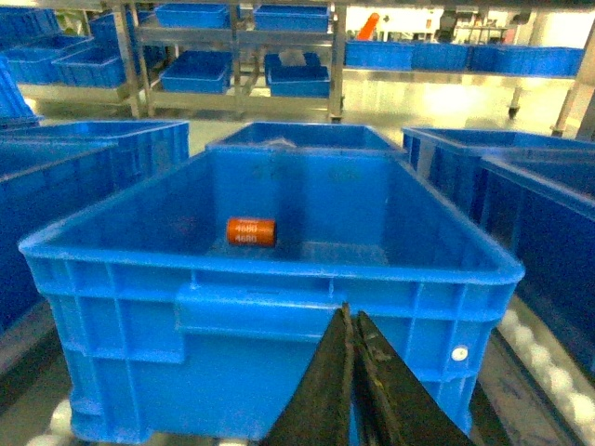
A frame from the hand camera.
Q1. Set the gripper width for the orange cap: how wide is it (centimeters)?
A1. around 4.4 cm

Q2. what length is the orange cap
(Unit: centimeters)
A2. around 8.1 cm

